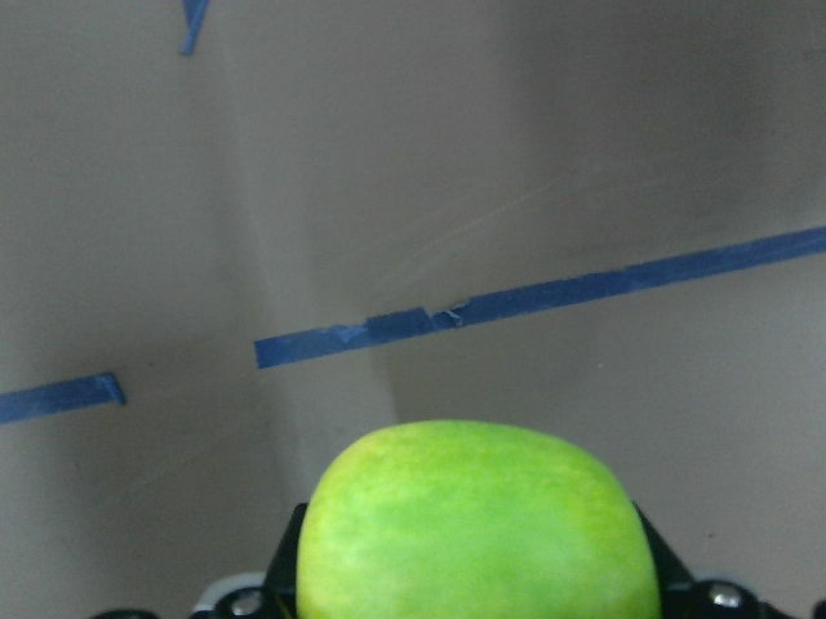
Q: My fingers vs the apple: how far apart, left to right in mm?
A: 8 mm left
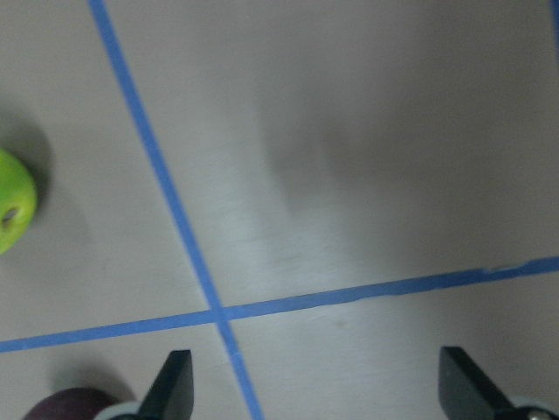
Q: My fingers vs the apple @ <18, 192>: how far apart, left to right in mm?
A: 182 mm left
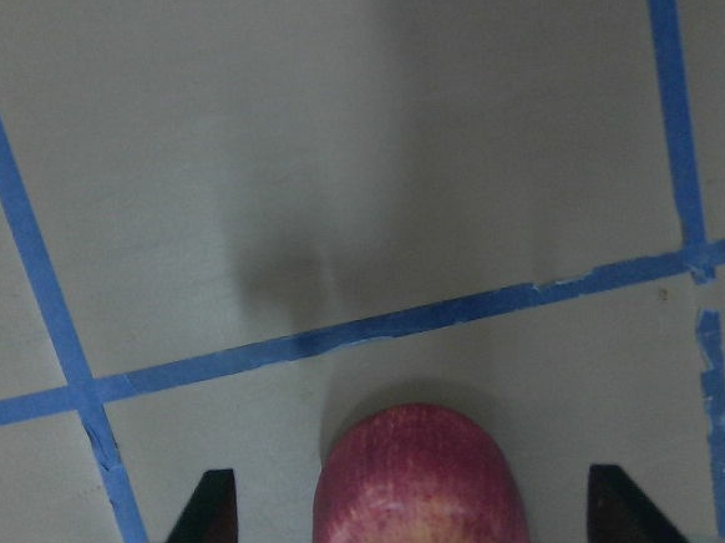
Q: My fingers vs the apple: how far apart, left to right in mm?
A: 4 mm right
